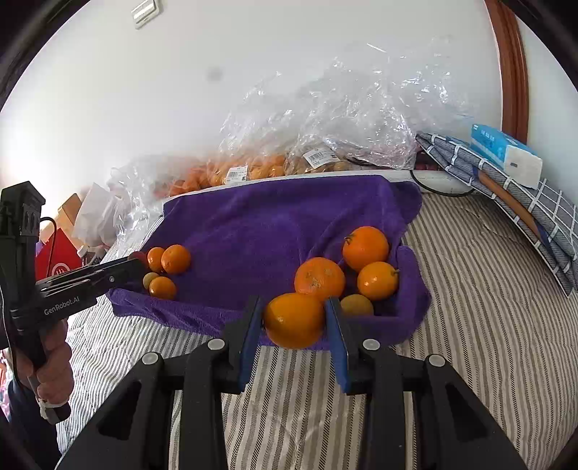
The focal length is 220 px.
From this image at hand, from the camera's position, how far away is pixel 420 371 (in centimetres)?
6.5

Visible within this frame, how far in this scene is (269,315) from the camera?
0.366 feet

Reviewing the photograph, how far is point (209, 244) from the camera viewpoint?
0.947 feet

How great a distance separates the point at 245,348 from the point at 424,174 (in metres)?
0.31

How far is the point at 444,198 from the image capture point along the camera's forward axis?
263 millimetres

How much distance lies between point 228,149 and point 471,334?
49.0cm

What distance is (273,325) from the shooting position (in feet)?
0.36

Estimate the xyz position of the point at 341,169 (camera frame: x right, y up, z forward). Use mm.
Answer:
(76, 121, 331)

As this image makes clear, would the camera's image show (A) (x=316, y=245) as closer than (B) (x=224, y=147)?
Yes

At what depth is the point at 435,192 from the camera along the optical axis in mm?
240

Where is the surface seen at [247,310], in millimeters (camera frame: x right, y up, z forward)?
(-22, -31, 103)

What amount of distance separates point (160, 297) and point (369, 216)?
0.25m

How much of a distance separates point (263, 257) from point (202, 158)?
1.184 feet

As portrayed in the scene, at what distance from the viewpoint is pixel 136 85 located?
348mm

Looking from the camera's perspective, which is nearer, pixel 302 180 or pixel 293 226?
pixel 293 226

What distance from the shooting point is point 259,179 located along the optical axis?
33.8 centimetres

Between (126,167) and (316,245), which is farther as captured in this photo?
(126,167)
